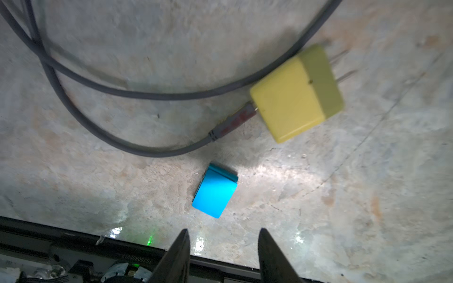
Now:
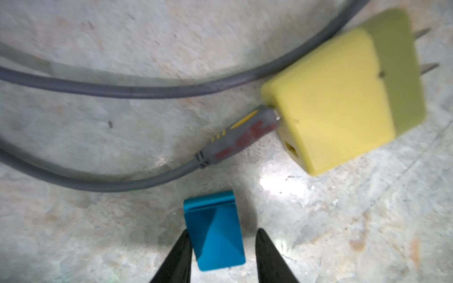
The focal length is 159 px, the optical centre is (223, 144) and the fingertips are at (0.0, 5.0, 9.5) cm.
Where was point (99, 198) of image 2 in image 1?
[151, 162]
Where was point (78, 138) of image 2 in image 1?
[140, 125]
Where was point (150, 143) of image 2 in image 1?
[181, 127]
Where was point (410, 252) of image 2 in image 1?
[372, 208]
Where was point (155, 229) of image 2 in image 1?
[185, 184]
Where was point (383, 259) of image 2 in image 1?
[349, 212]
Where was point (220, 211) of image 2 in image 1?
[225, 172]
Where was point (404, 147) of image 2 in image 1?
[357, 127]
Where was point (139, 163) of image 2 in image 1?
[175, 140]
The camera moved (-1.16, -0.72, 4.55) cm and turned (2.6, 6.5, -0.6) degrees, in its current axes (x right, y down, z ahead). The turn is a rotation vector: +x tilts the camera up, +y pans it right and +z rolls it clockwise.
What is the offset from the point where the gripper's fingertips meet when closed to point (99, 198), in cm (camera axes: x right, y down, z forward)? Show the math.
Same point in image 1: (151, 162)
Lens distortion: small
With the camera's turn undone = (151, 162) rotated by (-2.6, -6.5, 0.6) degrees = (127, 170)
Disparity in x = 127 - 99 = 28 px
Pixels from centre = 127 - 223 = -96 px
Depth = (focal length * move right - pixels from centre * move ahead) / disparity = (159 * (-1.16) - (-96) * 4.55) / 28 = (-184.44 - (-436.8)) / 28 = 252.36 / 28 = 9.0 cm
Right of the camera: about -7.1 cm
Down from the camera: about 2.9 cm
From the fingertips = (right, down, depth) - fingertips = (-7.1, 2.9, 9.0) - (0.0, 5.0, 9.5) = (-7.1, -2.1, -0.5) cm
Between the fingers? no
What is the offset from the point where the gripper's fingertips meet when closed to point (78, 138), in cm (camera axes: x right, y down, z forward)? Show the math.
Same point in image 1: (140, 125)
Lens distortion: small
With the camera's turn undone = (140, 125) rotated by (-2.6, -6.5, 0.6) degrees = (116, 130)
Disparity in x = 116 - 78 = 38 px
Pixels from centre = 116 - 223 = -107 px
Depth = (focal length * move right - pixels from centre * move ahead) / disparity = (159 * (-1.16) - (-107) * 4.55) / 38 = (-184.44 - (-486.85)) / 38 = 302.41 / 38 = 8.0 cm
Right of the camera = (x - centre x) * depth / focal length = (78 - 223) * 8.0 / 159 = -7.3 cm
Down from the camera = (y - centre y) * depth / focal length = (138 - 144) * 8.0 / 159 = -0.3 cm
From the fingertips = (right, down, depth) - fingertips = (-7.3, -0.3, 8.0) - (0.0, 5.0, 9.5) = (-7.3, -5.3, -1.5) cm
Between the fingers? no
